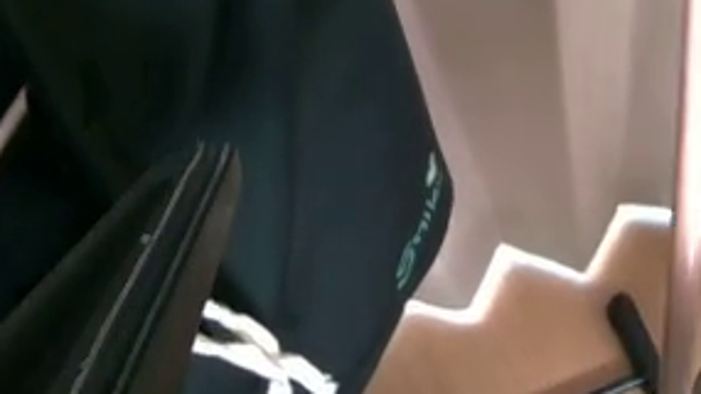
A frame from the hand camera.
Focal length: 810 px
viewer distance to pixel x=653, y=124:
936 millimetres.
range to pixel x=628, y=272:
1199 millimetres.
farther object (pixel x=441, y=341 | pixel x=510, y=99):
Pixel x=441, y=341.
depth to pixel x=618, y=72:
779 millimetres.
